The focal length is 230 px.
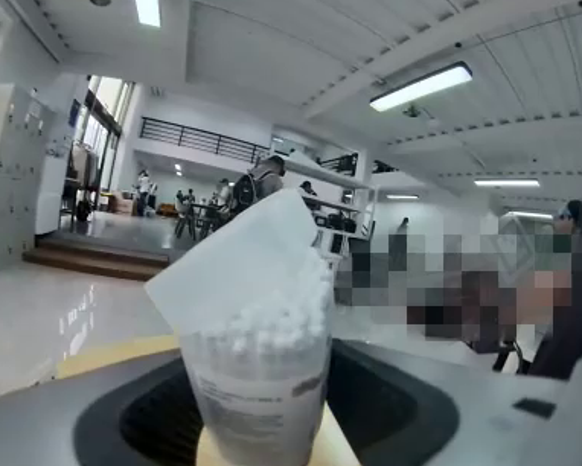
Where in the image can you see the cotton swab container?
(256, 381)

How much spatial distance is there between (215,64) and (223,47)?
43.8 cm

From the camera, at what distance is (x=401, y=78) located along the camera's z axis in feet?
7.54

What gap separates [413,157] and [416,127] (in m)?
1.36

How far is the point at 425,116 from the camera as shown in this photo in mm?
2603

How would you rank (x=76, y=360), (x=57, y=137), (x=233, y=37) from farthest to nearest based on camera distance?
(x=57, y=137) → (x=233, y=37) → (x=76, y=360)

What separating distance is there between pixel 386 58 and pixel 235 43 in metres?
1.70

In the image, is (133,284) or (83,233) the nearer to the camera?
(133,284)

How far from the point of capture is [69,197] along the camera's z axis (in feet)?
9.76

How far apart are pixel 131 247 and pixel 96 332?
190.7 centimetres

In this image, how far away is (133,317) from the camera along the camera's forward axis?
1.62m

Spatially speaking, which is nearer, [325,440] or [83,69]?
[325,440]

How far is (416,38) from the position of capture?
5.329 ft

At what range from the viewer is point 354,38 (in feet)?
6.18

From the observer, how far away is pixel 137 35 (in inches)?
74.62

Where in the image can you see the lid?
(230, 262)

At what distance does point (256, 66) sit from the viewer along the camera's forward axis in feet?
8.62

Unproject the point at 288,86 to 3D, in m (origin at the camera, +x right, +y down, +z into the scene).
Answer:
(0.006, -2.158, 3.038)

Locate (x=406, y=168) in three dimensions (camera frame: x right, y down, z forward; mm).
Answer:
(2555, -1414, 4785)
